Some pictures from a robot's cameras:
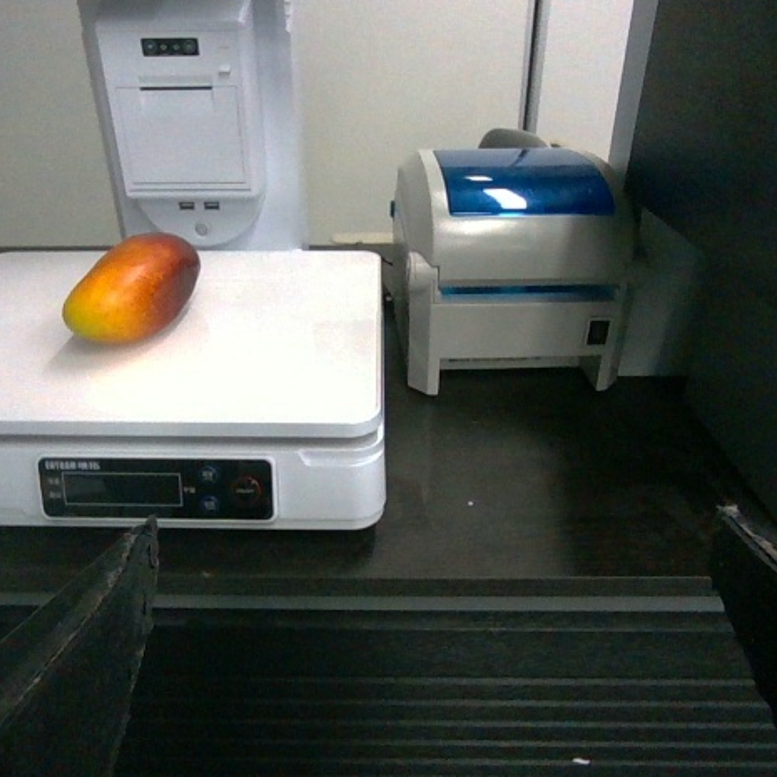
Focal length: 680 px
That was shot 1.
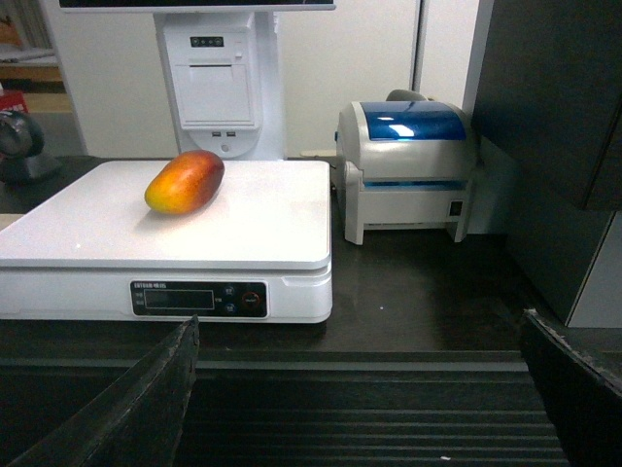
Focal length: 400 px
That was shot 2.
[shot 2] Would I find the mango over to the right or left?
left
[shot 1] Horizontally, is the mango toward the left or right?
left
